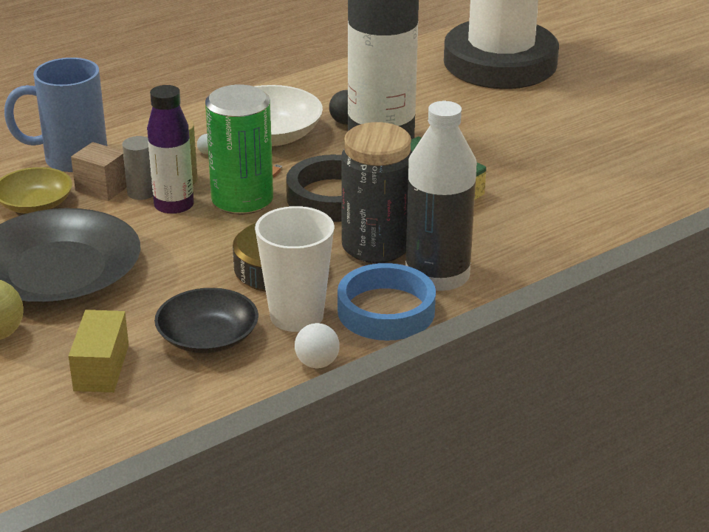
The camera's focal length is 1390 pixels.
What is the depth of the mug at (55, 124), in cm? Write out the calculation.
Physical span ≈ 11.9 cm
Endpoints: (48, 61), (60, 170)
Span in the image = √((60 - 48)² + (170 - 61)²) = 110 px
Distance = focal length · physical span / span in the image = 1390 · 11.9 / 110 = 150.4 cm
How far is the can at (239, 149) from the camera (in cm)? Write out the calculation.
Physical span ≈ 13.3 cm
Endpoints: (236, 85), (242, 213)
Span in the image = √((242 - 236)² + (213 - 85)²) = 128 px
Distance = focal length · physical span / span in the image = 1390 · 13.3 / 128 = 144.4 cm
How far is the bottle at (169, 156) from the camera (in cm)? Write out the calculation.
Physical span ≈ 13.7 cm
Endpoints: (164, 85), (174, 213)
Span in the image = √((174 - 164)² + (213 - 85)²) = 128 px
Distance = focal length · physical span / span in the image = 1390 · 13.7 / 128 = 148.8 cm
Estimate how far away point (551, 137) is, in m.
1.595
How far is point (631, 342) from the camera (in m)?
1.053
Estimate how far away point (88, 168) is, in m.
1.462
